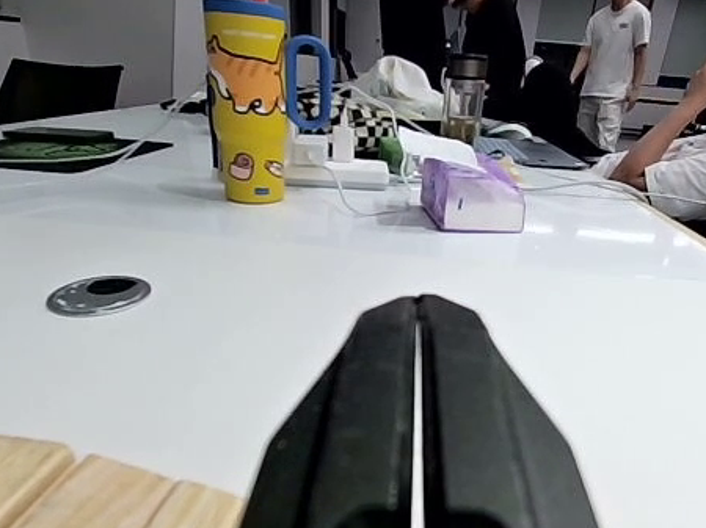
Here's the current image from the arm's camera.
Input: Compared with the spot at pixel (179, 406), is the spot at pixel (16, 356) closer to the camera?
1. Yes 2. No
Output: 2
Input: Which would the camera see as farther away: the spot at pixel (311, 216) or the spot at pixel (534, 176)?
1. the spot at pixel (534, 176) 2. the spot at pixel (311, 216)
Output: 1
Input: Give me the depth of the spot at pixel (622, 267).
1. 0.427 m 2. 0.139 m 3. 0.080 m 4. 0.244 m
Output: 1
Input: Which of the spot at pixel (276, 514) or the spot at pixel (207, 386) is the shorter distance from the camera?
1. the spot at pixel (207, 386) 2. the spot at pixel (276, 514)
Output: 2
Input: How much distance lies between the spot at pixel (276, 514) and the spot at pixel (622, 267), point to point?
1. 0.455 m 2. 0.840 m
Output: 1
